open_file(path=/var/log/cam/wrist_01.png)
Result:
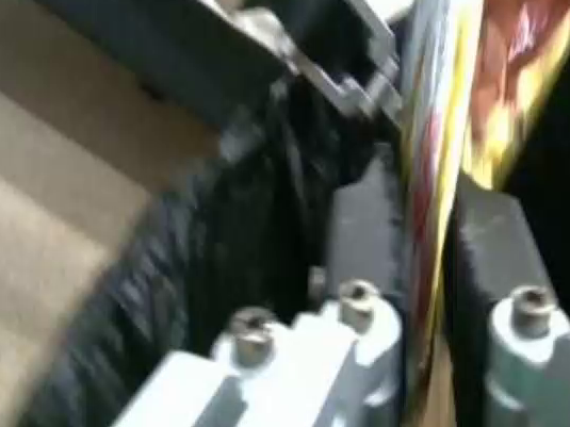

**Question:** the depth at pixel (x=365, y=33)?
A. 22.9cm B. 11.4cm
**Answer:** A

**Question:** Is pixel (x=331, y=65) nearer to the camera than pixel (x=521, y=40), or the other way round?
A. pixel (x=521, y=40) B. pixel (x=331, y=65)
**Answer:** A

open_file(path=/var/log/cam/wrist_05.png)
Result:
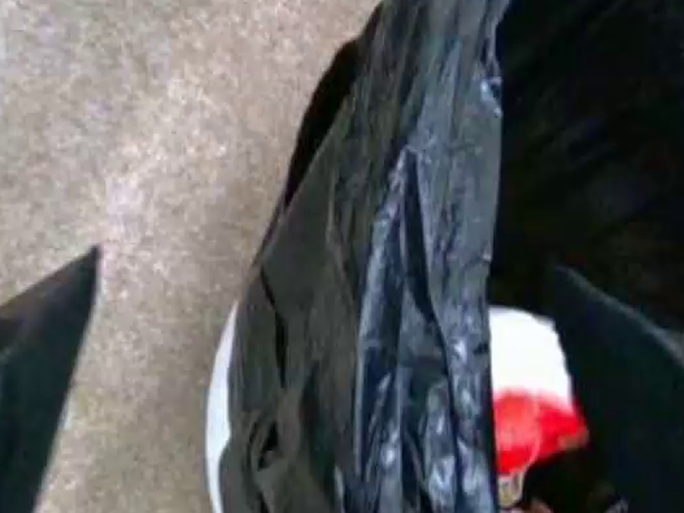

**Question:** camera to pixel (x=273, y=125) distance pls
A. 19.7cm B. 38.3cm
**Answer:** B

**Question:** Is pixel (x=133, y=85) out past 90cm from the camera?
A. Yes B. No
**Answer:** B

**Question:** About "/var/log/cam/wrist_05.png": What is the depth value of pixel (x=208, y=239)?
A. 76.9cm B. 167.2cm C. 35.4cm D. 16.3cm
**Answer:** C

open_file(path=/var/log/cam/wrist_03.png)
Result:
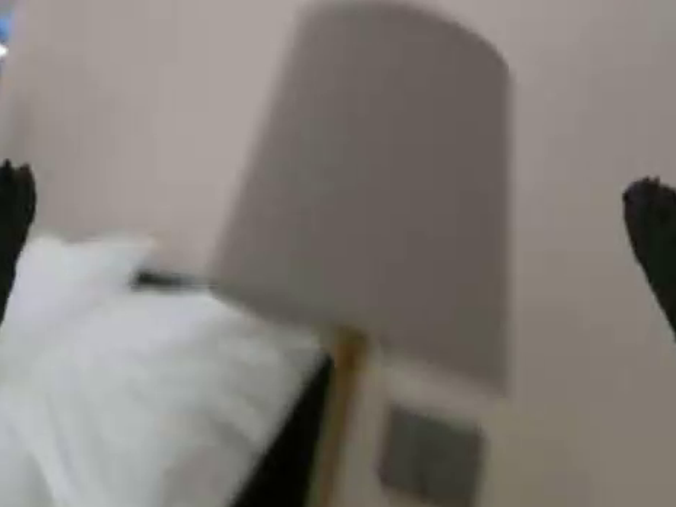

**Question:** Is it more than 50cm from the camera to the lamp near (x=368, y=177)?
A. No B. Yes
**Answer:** B

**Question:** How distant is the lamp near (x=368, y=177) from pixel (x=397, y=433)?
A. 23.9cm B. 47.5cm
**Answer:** B

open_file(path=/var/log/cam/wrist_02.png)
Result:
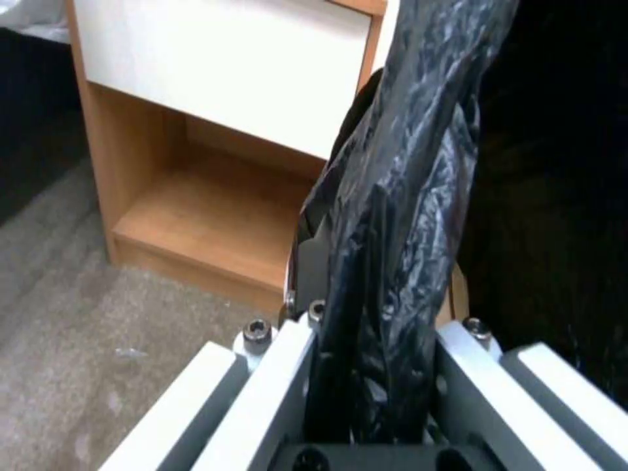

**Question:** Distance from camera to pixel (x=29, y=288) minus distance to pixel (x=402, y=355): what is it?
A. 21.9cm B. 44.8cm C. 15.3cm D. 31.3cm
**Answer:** B

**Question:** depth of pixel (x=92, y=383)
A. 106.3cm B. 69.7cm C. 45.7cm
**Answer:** C

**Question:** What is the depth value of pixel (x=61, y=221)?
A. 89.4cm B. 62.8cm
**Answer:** B

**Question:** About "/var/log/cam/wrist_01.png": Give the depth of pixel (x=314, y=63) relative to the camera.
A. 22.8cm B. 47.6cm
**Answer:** A

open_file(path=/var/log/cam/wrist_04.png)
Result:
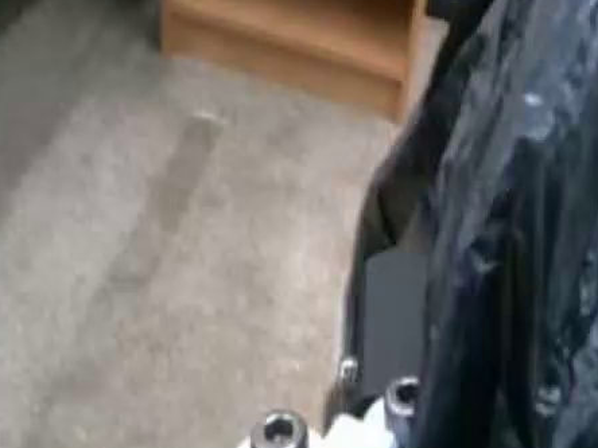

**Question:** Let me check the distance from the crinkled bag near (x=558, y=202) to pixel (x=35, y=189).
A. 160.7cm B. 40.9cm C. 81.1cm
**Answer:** C

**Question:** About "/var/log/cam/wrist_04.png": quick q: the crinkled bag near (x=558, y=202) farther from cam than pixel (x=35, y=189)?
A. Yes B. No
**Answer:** B

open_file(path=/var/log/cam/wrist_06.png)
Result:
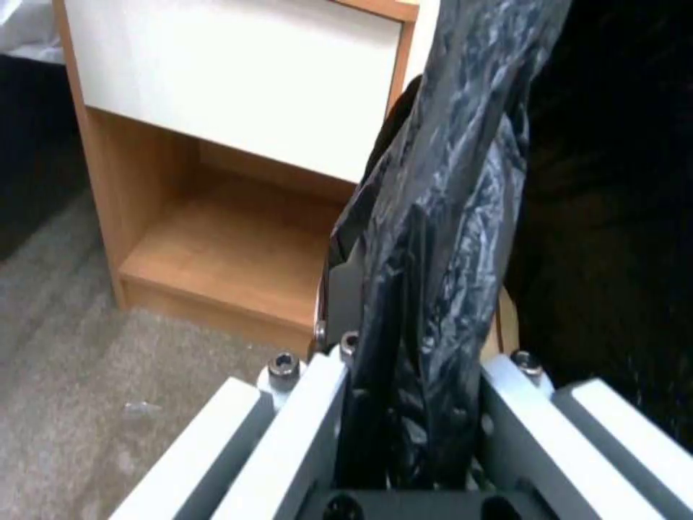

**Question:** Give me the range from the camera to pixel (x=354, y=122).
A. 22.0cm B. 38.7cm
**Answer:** B

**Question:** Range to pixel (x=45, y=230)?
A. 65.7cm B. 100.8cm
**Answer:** A

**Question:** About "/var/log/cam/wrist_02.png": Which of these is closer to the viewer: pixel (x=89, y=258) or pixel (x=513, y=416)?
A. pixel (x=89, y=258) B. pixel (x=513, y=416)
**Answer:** B

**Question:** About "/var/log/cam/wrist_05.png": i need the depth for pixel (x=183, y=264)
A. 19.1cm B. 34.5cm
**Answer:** B

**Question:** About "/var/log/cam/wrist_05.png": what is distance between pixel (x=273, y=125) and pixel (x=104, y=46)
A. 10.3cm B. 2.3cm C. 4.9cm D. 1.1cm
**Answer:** A

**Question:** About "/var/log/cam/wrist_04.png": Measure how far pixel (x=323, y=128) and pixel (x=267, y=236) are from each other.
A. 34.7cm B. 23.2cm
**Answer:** B

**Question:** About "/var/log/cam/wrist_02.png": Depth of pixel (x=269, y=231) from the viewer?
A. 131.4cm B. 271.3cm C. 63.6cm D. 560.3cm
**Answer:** C

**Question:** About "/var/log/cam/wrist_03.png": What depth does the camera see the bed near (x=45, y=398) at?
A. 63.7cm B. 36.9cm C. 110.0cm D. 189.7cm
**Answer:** C

